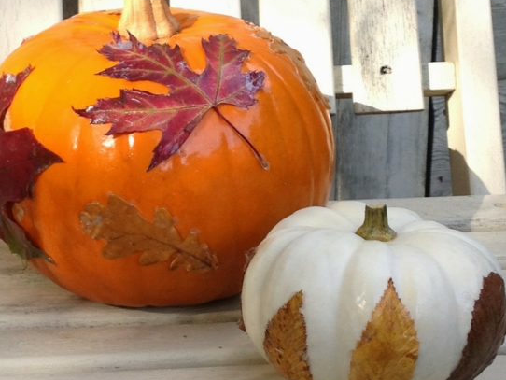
width of the brown leaf at pixel x=144, y=236 in scene (centimeters)	3.6
length of the brown leaf at pixel x=144, y=236 (centimeters)	9.1
deeper object, the white pumpkin at pixel x=374, y=304 vs the red maple leaf at pixel x=8, y=161	red maple leaf
